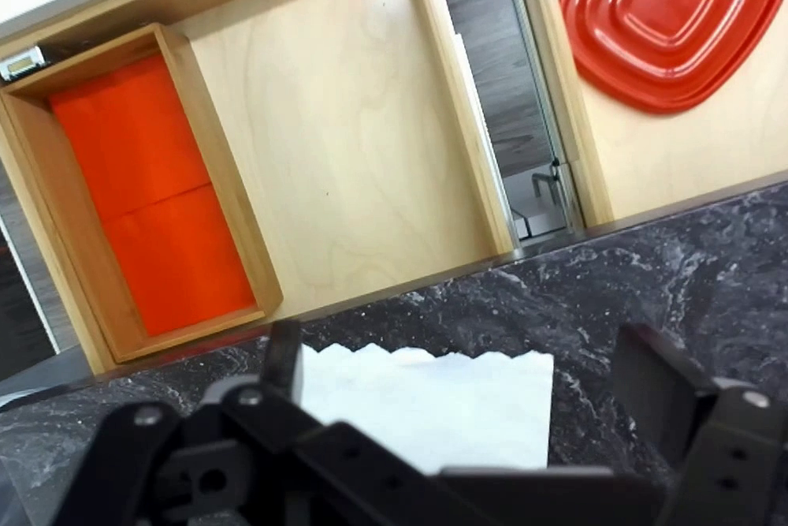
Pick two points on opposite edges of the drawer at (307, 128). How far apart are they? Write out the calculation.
True size ≈ 38.7 cm
Edges: (23, 207), (471, 83)
Apparent size = √((471 - 23)² + (207 - 83)²) = 465 px
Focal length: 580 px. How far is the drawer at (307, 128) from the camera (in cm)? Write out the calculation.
Distance from the camera = focal length × true size / apparent size = 580 × 38.7 / 465 = 48.3 cm
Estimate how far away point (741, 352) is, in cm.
37.1
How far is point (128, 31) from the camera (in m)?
0.498
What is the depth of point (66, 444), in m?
0.453
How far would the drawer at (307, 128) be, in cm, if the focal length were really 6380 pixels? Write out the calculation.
Distance from the camera = focal length × true size / apparent size = 6380 × 38.7 / 465 = 531.0 cm
